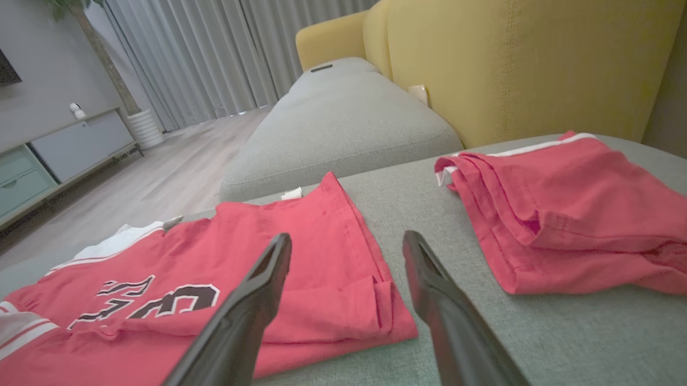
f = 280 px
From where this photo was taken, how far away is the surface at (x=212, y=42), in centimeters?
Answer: 333.5 centimeters or so.
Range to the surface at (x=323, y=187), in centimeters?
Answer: I'd estimate 34.2 centimeters.
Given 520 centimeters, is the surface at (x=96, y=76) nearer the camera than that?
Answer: Yes.
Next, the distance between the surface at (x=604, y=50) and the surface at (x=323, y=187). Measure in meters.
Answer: Close to 0.484 meters.
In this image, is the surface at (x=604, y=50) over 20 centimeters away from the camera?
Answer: Yes.
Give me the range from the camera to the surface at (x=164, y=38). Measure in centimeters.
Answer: Approximately 330.1 centimeters.
